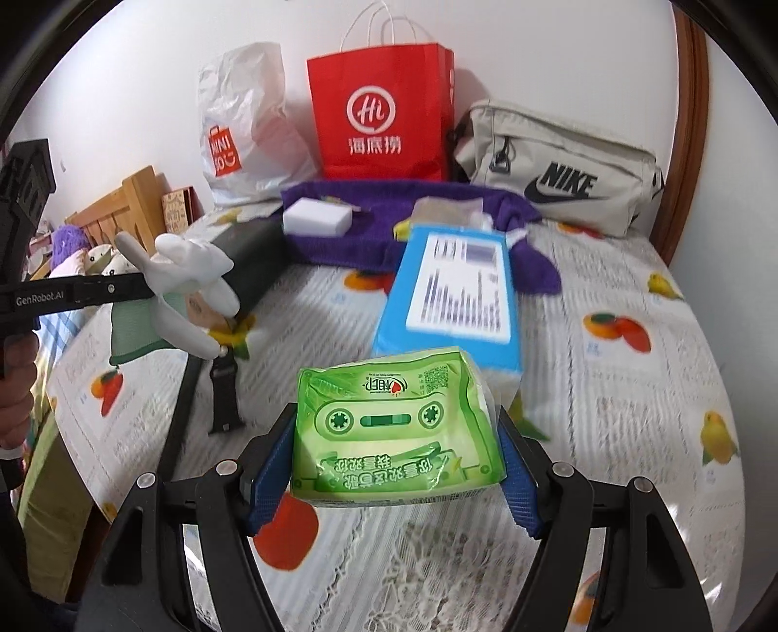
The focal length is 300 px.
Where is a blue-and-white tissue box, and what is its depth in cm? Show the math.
Pixel: (457, 297)
Edges: (392, 286), (517, 308)
Span in pixels = √((517 − 392)² + (308 − 286)²) = 127 px
True span ≈ 8.6 cm
Distance = focal length × true span / span in pixels = 300 × 8.6 / 127 = 20.3 cm
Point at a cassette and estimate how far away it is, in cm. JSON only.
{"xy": [397, 428], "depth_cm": 9.8}
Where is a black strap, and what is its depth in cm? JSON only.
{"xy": [224, 394], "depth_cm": 21.2}
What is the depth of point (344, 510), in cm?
15.4
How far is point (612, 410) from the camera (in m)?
0.18
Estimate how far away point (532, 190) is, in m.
0.39
